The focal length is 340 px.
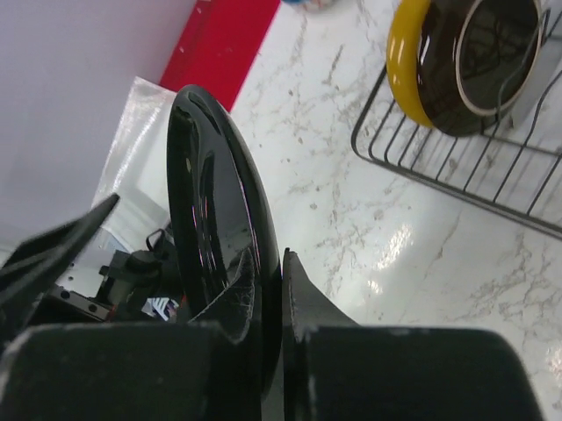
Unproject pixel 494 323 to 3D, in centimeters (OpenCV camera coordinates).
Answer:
(21.3, 11.1, 33.6)

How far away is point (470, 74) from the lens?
11.59 inches

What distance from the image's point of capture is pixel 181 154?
0.684ft

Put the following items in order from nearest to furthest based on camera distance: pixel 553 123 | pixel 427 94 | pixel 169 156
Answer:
pixel 169 156 → pixel 427 94 → pixel 553 123

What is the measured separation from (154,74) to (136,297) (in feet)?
1.609

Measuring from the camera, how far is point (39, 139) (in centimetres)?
63.3

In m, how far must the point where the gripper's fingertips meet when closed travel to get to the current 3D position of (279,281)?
0.042

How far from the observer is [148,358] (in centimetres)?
3.2

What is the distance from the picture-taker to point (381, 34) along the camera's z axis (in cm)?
46.2

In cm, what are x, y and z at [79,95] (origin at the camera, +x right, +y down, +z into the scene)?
(-38.0, -22.1, 64.6)

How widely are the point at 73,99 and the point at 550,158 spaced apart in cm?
74.2

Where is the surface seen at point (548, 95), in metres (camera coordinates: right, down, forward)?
(0.272, -0.117, 0.343)

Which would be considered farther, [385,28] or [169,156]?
[385,28]

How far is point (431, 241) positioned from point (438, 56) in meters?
0.194

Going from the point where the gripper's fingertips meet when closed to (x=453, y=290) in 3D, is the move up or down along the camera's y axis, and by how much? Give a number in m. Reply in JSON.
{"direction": "down", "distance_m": 0.064}

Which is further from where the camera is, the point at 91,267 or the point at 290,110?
the point at 290,110

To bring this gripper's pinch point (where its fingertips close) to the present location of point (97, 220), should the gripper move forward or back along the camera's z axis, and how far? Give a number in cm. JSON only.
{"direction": "forward", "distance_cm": 4.6}

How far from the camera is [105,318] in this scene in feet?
1.341

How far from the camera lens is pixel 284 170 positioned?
514 millimetres

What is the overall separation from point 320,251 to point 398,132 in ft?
0.590

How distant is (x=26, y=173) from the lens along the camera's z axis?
642mm

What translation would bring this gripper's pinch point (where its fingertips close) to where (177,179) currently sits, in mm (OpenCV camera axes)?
(-62, -41, 68)

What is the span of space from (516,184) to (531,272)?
0.288 feet

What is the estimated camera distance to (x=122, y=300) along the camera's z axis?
1.491 ft

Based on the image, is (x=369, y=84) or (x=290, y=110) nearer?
(x=369, y=84)

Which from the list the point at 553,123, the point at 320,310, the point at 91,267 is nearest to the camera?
the point at 320,310

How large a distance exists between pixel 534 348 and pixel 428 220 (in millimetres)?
154
